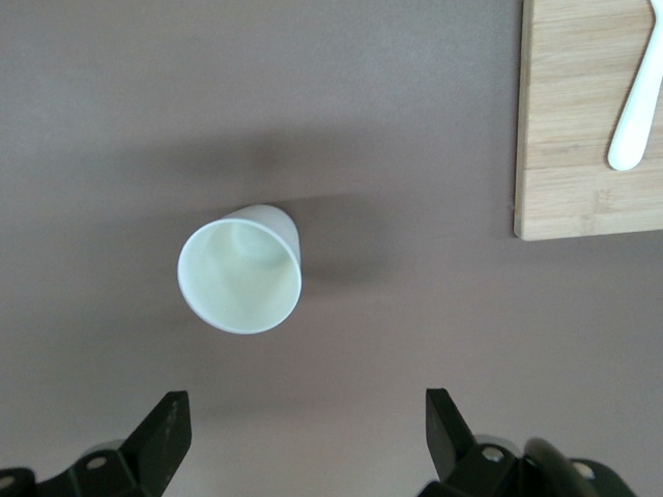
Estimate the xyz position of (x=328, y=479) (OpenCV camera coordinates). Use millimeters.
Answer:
(-5, 234, 406)

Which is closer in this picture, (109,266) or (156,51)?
(156,51)

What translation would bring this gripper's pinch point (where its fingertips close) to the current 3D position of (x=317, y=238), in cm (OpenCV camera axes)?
(-0.2, -6.9, 15.6)

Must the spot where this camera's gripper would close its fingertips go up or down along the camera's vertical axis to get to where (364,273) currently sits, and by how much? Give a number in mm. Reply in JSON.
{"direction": "up", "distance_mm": 40}

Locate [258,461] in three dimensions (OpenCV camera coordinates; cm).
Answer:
(-7.5, 21.1, 39.9)

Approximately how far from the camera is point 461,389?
366mm

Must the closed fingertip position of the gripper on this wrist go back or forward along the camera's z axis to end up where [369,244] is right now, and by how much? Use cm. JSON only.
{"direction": "forward", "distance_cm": 15.7}

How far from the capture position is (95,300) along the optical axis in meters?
0.341

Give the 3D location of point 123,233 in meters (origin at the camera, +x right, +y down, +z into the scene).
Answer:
(-0.169, -0.013, 0.321)

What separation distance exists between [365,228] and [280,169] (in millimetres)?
80

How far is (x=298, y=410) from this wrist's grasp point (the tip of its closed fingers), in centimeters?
23.3

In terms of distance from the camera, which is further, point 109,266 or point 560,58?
point 109,266

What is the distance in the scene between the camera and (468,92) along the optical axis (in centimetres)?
28.2

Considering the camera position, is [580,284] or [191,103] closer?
[191,103]

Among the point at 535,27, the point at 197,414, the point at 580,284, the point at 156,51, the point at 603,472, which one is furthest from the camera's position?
the point at 197,414

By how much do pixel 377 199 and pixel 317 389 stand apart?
0.185 meters

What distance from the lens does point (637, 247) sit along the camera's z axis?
1.041 feet

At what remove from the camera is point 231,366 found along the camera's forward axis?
0.361 metres

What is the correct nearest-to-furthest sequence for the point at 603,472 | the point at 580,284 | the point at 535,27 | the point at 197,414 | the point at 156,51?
the point at 603,472
the point at 535,27
the point at 156,51
the point at 580,284
the point at 197,414

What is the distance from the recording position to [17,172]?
305 millimetres

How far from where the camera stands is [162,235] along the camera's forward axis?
0.321 metres

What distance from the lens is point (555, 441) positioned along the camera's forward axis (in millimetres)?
385

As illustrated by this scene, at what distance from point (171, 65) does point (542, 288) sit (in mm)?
333

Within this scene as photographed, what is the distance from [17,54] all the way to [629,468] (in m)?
0.634

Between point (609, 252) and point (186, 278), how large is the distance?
1.052 ft

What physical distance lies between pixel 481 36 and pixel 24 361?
0.465 meters

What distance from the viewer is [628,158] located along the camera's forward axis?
0.276 meters
